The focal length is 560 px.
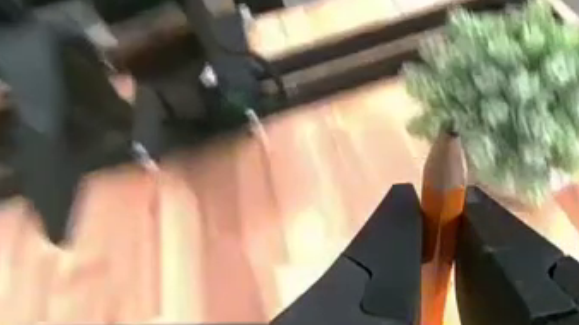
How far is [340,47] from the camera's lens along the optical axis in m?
0.59

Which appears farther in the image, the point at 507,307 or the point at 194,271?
the point at 194,271

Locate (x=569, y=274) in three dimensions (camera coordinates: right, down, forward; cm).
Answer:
(3.4, 1.4, 6.5)

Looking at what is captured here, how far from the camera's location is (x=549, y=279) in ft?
0.21

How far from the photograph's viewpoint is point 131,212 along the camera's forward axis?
522 mm

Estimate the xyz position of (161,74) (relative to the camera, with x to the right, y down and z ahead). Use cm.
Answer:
(-11.1, -8.0, 51.8)

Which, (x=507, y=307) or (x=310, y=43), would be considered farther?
(x=310, y=43)

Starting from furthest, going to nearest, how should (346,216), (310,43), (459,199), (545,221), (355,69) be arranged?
1. (310,43)
2. (355,69)
3. (346,216)
4. (545,221)
5. (459,199)

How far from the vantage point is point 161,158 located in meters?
0.56

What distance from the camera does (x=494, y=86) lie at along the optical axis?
340 millimetres

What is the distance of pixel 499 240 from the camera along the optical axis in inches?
3.02

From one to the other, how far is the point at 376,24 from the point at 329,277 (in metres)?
0.57

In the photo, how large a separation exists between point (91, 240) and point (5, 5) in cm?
31.5

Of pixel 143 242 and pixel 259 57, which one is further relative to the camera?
pixel 259 57

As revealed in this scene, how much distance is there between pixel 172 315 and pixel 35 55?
0.26m

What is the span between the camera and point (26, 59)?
225 mm

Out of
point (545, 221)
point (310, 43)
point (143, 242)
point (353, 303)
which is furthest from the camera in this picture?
point (310, 43)

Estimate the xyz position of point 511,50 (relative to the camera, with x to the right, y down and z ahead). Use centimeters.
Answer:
(14.6, -7.4, 34.4)

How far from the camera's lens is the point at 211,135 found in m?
0.55

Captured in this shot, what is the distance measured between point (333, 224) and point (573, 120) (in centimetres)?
20.3

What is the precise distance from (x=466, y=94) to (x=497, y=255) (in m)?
0.30

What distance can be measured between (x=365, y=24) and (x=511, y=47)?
0.957 feet

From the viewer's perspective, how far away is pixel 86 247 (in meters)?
0.51
